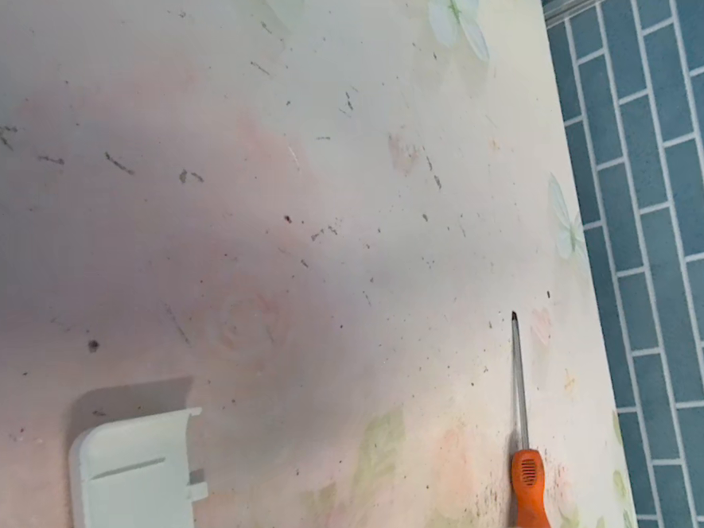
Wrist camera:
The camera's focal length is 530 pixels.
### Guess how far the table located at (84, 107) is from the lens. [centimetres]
21.6 centimetres.

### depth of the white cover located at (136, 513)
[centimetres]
19.3 centimetres.

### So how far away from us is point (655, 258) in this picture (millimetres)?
560 millimetres.

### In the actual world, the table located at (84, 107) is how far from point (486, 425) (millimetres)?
264 millimetres.

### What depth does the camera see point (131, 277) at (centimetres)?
21.3 centimetres.

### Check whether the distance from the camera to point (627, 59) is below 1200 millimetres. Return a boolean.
True

